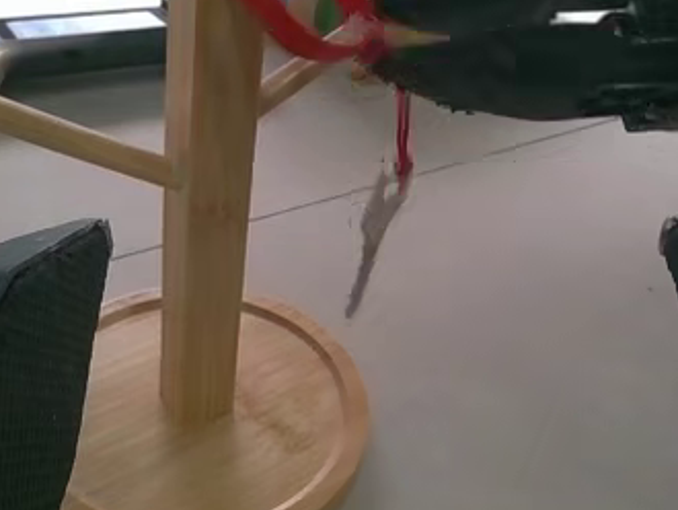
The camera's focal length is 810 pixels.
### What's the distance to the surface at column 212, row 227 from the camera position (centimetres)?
roughly 23.7 centimetres

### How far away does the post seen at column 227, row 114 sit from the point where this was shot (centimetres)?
roughly 21.5 centimetres

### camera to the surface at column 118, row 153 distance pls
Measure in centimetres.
roughly 21.1 centimetres

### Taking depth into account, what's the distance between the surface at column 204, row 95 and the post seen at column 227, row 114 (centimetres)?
roughly 0.9 centimetres

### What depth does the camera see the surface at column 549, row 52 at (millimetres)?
roughly 190 millimetres

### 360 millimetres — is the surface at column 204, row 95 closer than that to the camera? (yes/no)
yes

